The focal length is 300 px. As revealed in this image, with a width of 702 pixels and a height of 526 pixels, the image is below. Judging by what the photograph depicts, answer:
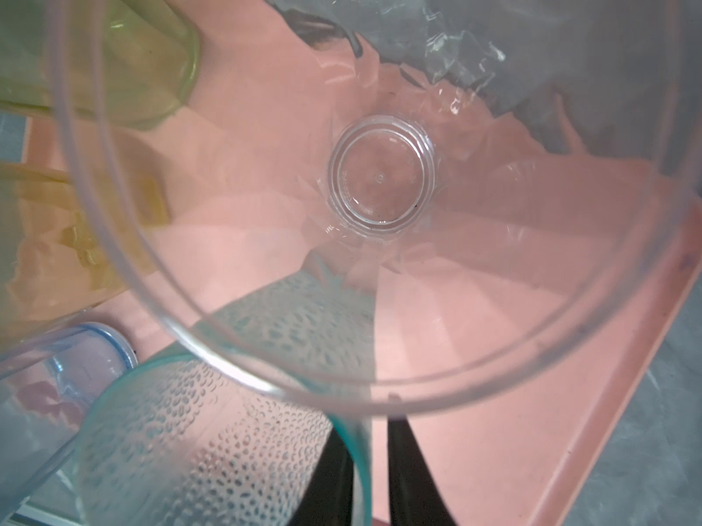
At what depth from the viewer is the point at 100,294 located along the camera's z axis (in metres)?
0.156

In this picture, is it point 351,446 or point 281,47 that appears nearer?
point 351,446

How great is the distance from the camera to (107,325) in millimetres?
206

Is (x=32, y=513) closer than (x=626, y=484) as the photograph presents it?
No

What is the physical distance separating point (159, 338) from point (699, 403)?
1.166ft

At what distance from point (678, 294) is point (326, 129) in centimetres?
22.1

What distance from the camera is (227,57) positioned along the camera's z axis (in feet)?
0.552

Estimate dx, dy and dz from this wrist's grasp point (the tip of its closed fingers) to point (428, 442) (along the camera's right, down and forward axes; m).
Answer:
(0.048, 0.066, 0.104)

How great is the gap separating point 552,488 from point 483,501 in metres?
0.046

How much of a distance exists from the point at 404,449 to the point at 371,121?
151mm

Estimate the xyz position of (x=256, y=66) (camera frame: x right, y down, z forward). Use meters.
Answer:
(-0.053, -0.104, 0.167)

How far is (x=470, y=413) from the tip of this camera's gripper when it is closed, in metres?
0.130

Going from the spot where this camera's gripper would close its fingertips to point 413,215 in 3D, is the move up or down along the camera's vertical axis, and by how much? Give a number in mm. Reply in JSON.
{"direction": "up", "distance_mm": 74}

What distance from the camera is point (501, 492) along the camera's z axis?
0.659ft

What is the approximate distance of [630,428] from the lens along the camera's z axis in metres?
0.187

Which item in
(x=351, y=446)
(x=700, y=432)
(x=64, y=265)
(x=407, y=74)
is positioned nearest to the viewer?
(x=351, y=446)

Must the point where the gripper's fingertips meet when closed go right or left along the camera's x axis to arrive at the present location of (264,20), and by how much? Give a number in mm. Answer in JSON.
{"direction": "left", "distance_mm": 52}

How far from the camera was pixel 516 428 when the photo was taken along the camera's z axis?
0.191 metres

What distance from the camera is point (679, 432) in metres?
0.184

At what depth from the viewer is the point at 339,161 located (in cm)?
17.2

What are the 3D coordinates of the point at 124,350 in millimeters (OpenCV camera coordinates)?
(-147, 53, 203)

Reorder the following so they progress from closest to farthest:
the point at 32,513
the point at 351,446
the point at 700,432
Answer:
the point at 351,446, the point at 700,432, the point at 32,513

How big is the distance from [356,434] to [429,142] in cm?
14.5

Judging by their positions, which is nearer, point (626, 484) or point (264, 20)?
point (264, 20)

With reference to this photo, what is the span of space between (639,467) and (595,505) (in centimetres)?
3.9

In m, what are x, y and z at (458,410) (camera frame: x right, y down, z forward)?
(0.072, 0.091, 0.193)

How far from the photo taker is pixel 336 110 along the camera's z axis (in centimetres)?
16.7
